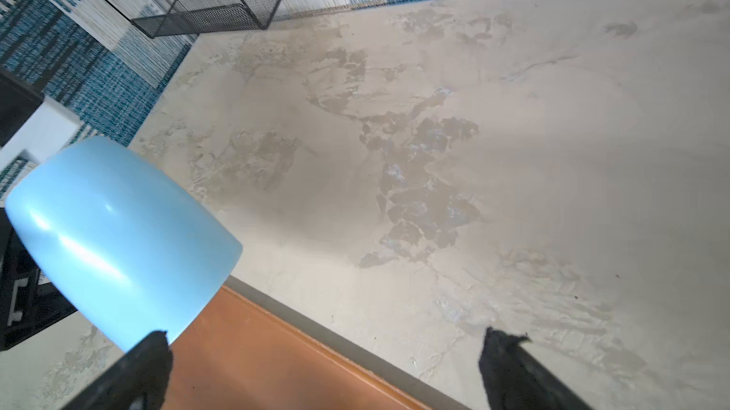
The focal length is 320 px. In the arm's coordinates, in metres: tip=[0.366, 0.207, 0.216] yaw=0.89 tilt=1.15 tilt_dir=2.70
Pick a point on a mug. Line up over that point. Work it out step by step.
Mug: pixel (123, 235)
Spot straight below the gripper: (446, 390)
Offset right in the image ≈ -0.106 m
Offset up in the image ≈ 0.054 m
Image right, in the arm's axes = (cos(yaw), sin(yaw)) = (cos(0.89), sin(0.89)) = (0.629, 0.777)
Image up, in the arm's axes = (-sin(yaw), cos(yaw)) = (-0.777, 0.629)
Move = offset right × image right + offset up × image up = -0.106 × (0.629, 0.777) + 0.054 × (-0.777, 0.629) = (-0.109, -0.048) m
Target = tip + move = (0.366, 0.207) + (-0.109, -0.048) = (0.257, 0.159) m
Distance to move = √((-0.109)² + (-0.048)²) = 0.119 m
Lined up already (within 0.02 m)? 0.119 ≥ 0.02, so no
